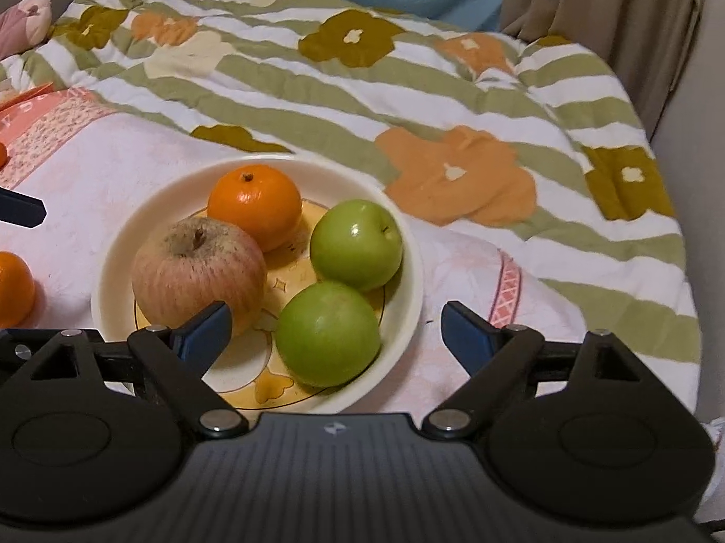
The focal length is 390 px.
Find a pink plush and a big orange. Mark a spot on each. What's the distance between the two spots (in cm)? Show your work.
Pink plush: pixel (27, 28), depth ≈ 78.2 cm
Big orange: pixel (256, 198), depth ≈ 23.2 cm
Gap in the image plane ≈ 100.8 cm
Depth gap = 78.2 - 23.2 = 55.0 cm
Straight-line distance = sqrt(gap in the image plane^2 + depth gap^2) = sqrt(100.8^2 + 55.0^2) = 114.8 cm
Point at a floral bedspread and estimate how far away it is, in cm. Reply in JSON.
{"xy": [506, 142], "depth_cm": 63.6}
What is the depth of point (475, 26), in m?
1.231
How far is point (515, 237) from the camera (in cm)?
51.6
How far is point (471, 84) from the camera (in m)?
0.716
